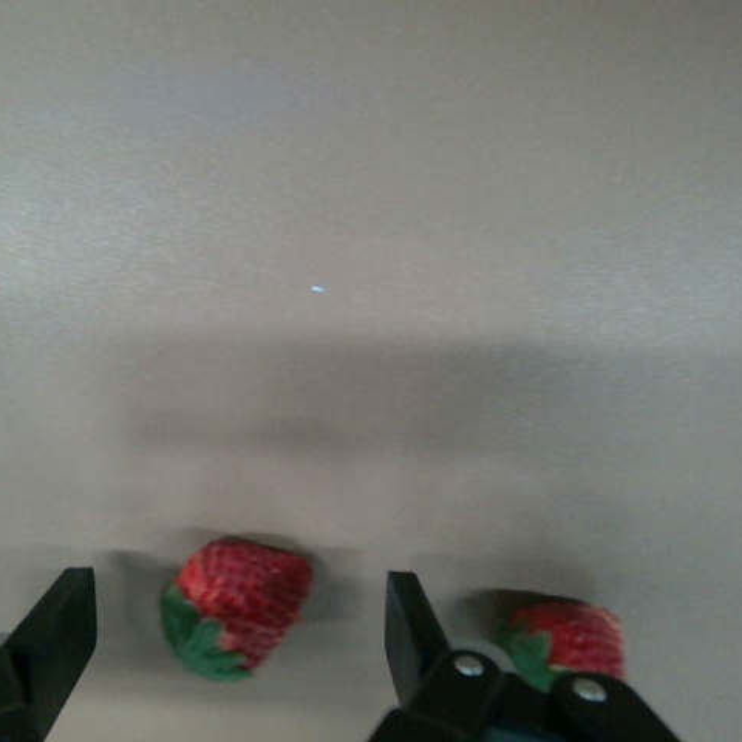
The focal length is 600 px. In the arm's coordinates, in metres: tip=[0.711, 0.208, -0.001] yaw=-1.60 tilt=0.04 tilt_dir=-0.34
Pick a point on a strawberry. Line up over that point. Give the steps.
Strawberry: pixel (235, 599)
Going straight down, the gripper lands at: (245, 591)
Offset right in the image: about -0.001 m
Offset up in the image: about 0.010 m
Image right, in the arm's axes = (cos(yaw), sin(yaw)) = (cos(-1.60), sin(-1.60)) = (-0.029, -1.000)
Image up, in the arm's axes = (-sin(yaw), cos(yaw)) = (1.000, -0.029)
Move = offset right * image right + offset up * image up = -0.001 * (-0.029, -1.000) + 0.010 * (1.000, -0.029) = (0.010, 0.001) m
Goal = tip + move = (0.711, 0.208) + (0.010, 0.001) = (0.721, 0.209) m
Length of the move = sqrt(0.010^2 + 0.001^2) = 0.010 m
Lined up before the move (within 0.02 m)? 0.010 < 0.02, so yes
